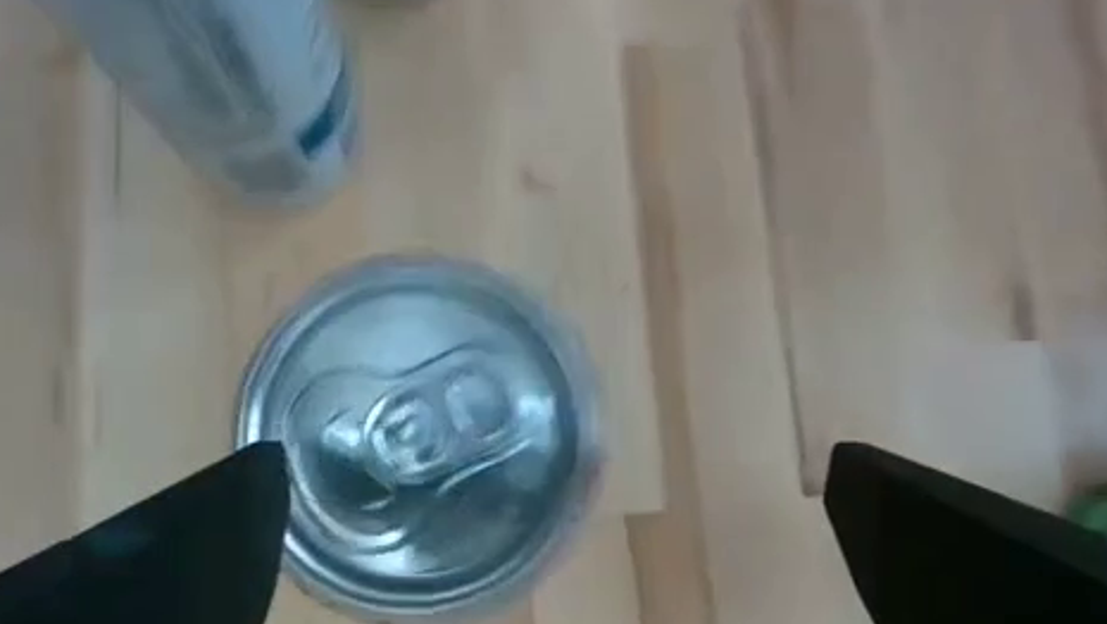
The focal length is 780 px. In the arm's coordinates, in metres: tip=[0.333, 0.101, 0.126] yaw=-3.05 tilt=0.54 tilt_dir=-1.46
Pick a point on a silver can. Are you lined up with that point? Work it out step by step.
Silver can: pixel (417, 389)
Spot straight below the gripper: (572, 480)
Offset right in the image ≈ -0.025 m
Offset up in the image ≈ 0.014 m
Image right, in the arm's axes = (cos(yaw), sin(yaw)) = (cos(-3.05), sin(-3.05)) = (-0.996, -0.091)
Image up, in the arm's axes = (-sin(yaw), cos(yaw)) = (0.091, -0.996)
Move = offset right × image right + offset up × image up = -0.025 × (-0.996, -0.091) + 0.014 × (0.091, -0.996) = (0.026, -0.012) m
Goal = tip + move = (0.333, 0.101) + (0.026, -0.012) = (0.359, 0.089) m
Length of the move = √(0.026² + (-0.012)²) = 0.029 m
Lined up (within 0.02 m)? 0.029 ≥ 0.02, so no
